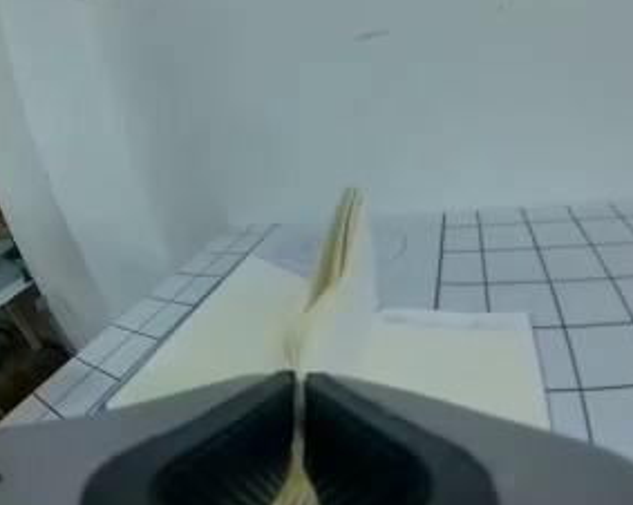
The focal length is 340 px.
Is the spot at column 515, row 213 set back farther from the camera than the spot at column 435, row 320? (yes/no)
yes

I'd like the distance from the camera to the spot at column 186, row 347. Reply in plain English.
The camera is 367 millimetres from the spot at column 186, row 347.

Range to the spot at column 475, row 79? Reply in plain English.
394 millimetres, roughly.

Looking at this photo, is the spot at column 289, row 83 or the spot at column 405, row 41 farther from where the picture was taken? Reply in plain English.
That's the spot at column 289, row 83.

